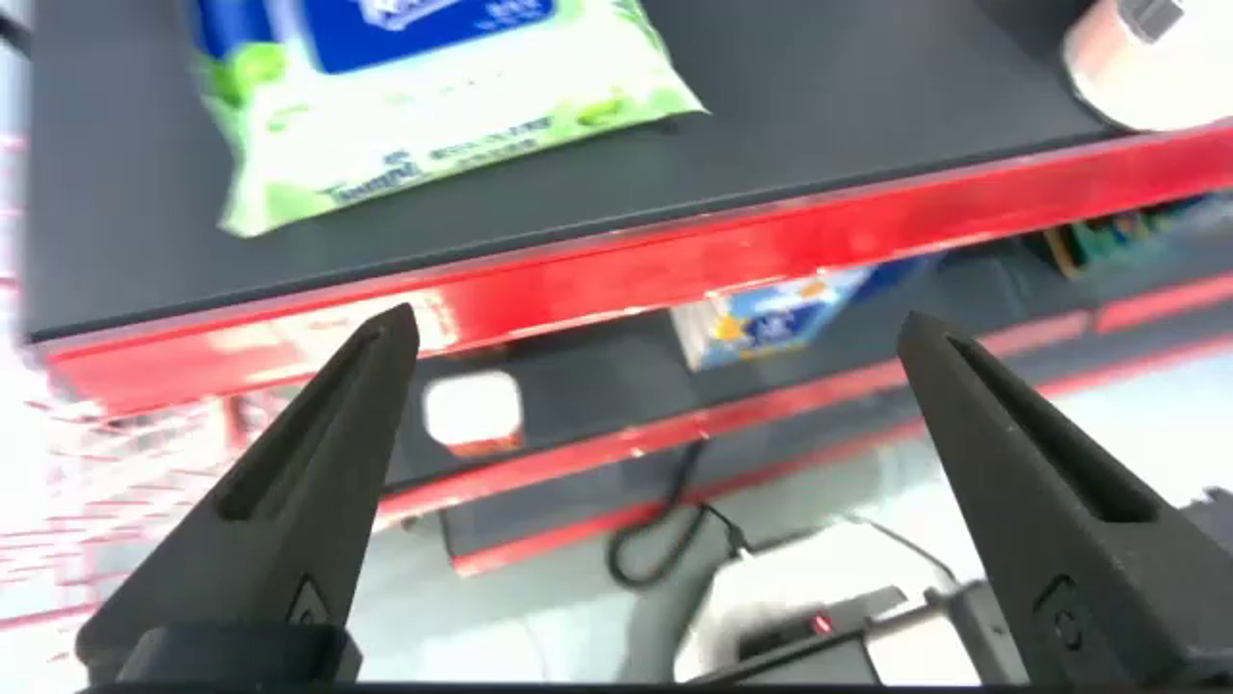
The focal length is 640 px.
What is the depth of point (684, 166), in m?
0.297
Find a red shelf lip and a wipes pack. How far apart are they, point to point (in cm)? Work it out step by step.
Red shelf lip: at (503, 297), depth: about 28.4 cm
Wipes pack: at (374, 95), depth: about 24.2 cm
Difference across the image: about 8.5 cm
Depth difference = 28.4 - 24.2 = 4.2 cm
Straight-line distance = sqrt(difference across the image^2 + depth difference^2) = sqrt(8.5^2 + 4.2^2) = 9.5 cm
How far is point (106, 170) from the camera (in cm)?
27.8
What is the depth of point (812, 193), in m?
0.303
